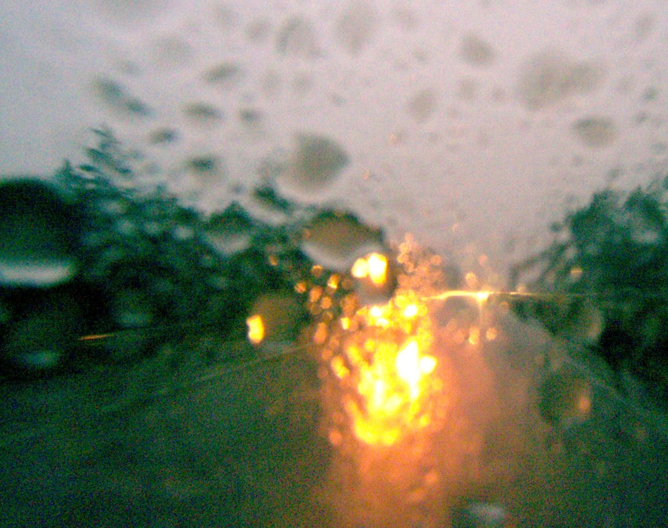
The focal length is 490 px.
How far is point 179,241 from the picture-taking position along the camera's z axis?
70644mm

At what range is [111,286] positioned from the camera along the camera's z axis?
1232 inches

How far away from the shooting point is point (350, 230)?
55.2 m

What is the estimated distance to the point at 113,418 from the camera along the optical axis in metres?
8.27

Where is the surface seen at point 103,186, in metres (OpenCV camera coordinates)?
(-30.10, -10.37, 81.41)

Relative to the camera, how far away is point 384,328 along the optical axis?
19.5m

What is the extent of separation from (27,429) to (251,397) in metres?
2.81

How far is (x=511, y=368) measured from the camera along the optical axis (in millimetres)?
9656

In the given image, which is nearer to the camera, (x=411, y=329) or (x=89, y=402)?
(x=89, y=402)

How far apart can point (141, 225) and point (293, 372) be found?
73098 mm

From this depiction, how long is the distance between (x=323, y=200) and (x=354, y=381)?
49.2m

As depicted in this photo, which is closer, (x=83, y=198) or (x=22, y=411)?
(x=22, y=411)

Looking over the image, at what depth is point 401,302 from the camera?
19589mm

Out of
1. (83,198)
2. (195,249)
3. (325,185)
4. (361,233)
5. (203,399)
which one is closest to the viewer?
(203,399)

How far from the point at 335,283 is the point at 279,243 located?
8.93m

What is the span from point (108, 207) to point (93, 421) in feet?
248

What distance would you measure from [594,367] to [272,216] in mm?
47184

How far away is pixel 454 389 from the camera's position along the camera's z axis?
8035mm

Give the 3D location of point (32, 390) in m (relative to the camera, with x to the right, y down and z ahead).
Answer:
(-5.64, 2.53, 11.66)

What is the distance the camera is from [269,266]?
5589 cm

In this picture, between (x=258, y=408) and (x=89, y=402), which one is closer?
(x=258, y=408)

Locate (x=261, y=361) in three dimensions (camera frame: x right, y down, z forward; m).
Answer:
(-1.75, 2.58, 13.90)

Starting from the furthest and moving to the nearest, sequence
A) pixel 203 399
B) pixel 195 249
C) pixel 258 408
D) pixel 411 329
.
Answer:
pixel 195 249
pixel 411 329
pixel 203 399
pixel 258 408
